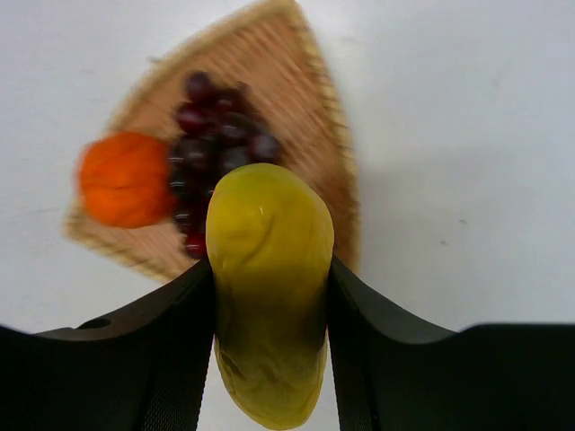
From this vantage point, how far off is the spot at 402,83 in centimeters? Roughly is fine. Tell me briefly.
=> The spot at 402,83 lies at roughly 24cm from the camera.
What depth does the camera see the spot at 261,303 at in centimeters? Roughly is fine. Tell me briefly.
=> The depth of the spot at 261,303 is 11cm.
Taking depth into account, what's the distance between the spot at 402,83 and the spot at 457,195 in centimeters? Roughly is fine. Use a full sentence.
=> Measured in 3D, the distance from the spot at 402,83 to the spot at 457,195 is 9cm.
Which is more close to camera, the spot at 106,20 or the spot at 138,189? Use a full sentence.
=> Comparing the spot at 106,20 and the spot at 138,189, the smaller distance from the camera belongs to the spot at 138,189.
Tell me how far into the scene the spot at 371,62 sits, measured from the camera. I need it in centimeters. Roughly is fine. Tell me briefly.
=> The spot at 371,62 is at a depth of 24cm.
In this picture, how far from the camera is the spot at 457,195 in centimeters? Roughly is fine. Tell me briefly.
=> From the lens, the spot at 457,195 is about 26cm away.
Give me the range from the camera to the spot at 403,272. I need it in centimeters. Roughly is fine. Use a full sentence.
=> Along the camera's viewing axis, the spot at 403,272 is 29cm out.
